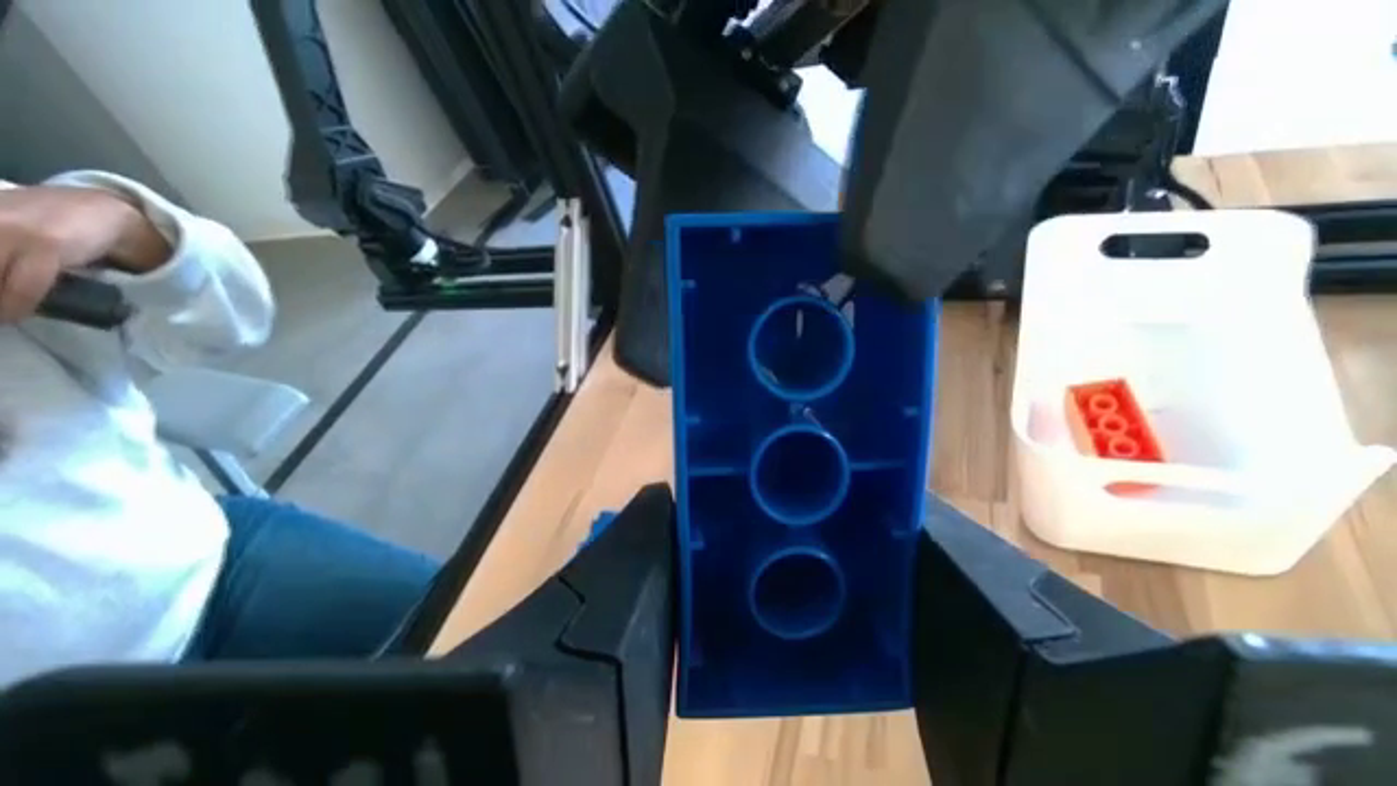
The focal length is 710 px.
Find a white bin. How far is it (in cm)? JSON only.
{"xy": [1195, 328], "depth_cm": 44.8}
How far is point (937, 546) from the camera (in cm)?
8.1
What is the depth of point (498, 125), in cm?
277.5
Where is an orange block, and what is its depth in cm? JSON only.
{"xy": [1107, 424], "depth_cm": 39.0}
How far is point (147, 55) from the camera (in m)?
2.274
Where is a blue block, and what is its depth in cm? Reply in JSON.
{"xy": [802, 363], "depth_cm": 8.9}
